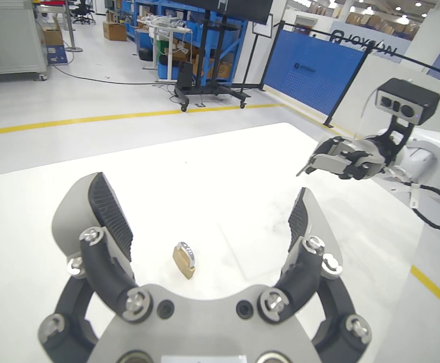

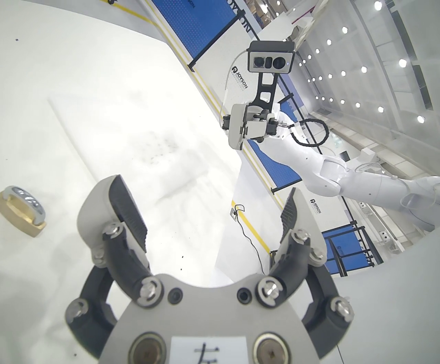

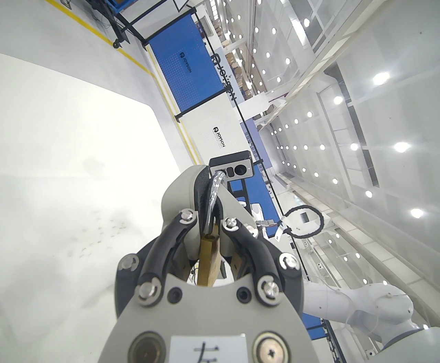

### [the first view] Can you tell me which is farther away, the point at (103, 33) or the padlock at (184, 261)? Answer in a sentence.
Of the pair the point at (103, 33) and the padlock at (184, 261), the one farther out is the point at (103, 33).

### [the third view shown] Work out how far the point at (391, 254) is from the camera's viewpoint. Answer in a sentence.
Relative to the camera, the point at (391, 254) sits at a depth of 432 centimetres.

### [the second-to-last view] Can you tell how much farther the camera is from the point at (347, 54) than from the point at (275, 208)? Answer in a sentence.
Behind the point at (275, 208), at a greater camera distance, sits the point at (347, 54), by 98 centimetres.

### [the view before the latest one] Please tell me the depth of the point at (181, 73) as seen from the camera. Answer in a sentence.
The camera is separated from the point at (181, 73) by 62 centimetres.

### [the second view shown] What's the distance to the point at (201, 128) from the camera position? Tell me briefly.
The point at (201, 128) is at a depth of 57 centimetres.

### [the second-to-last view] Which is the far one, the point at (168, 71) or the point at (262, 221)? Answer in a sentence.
Of the pair the point at (168, 71) and the point at (262, 221), the one farther out is the point at (262, 221).

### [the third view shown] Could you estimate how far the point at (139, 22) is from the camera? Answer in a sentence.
Looking through the camera, the point at (139, 22) is about 247 centimetres away.

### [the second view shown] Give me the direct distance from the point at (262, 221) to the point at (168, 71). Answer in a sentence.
The Euclidean distance from the point at (262, 221) to the point at (168, 71) measures 258 centimetres.

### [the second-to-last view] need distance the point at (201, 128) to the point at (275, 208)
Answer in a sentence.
The segment joining the point at (201, 128) and the point at (275, 208) has a length of 342 centimetres.

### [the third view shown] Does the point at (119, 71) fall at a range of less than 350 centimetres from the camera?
yes

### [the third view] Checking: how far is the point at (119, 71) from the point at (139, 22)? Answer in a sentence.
Measured point to point, the point at (119, 71) and the point at (139, 22) are 150 centimetres apart.

